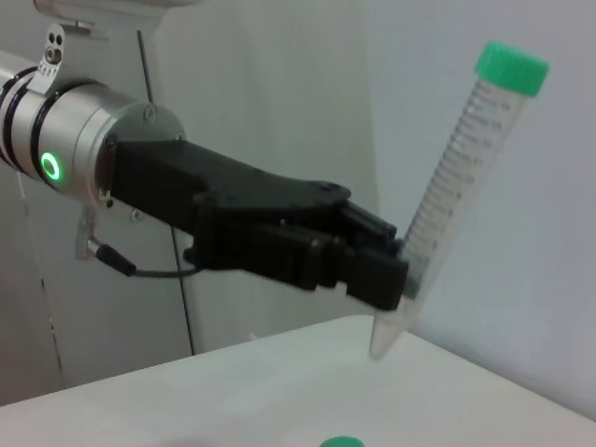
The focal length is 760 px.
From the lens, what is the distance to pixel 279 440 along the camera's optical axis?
58.9 centimetres

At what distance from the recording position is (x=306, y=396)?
26.04 inches

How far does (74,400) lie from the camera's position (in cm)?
69.3

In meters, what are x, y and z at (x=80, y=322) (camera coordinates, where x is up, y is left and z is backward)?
(-0.261, 0.572, -1.980)

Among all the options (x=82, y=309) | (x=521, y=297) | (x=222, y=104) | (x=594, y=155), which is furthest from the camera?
(x=82, y=309)

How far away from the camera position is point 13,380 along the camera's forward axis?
6.279ft

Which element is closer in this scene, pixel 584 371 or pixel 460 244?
pixel 584 371

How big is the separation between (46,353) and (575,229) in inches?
65.17

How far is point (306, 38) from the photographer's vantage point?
48.20 inches

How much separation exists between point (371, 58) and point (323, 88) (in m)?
0.42

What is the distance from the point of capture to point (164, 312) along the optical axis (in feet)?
6.75

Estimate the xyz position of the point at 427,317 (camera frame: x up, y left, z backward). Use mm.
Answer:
(-97, -133, -783)

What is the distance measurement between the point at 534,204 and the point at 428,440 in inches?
8.04

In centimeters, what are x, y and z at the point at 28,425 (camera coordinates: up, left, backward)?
(-17.5, 23.4, -64.9)

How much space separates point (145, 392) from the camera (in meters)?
0.70

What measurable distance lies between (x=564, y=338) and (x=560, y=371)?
0.03 m

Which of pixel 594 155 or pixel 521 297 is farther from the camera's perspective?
pixel 521 297

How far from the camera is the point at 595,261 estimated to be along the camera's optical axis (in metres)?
0.57

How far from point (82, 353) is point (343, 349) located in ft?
4.60

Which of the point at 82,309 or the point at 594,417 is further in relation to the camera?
the point at 82,309

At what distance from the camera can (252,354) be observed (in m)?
0.76

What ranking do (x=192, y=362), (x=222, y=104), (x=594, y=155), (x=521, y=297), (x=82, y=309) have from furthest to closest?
1. (x=82, y=309)
2. (x=222, y=104)
3. (x=192, y=362)
4. (x=521, y=297)
5. (x=594, y=155)

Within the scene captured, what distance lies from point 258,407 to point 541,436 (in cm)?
22.8
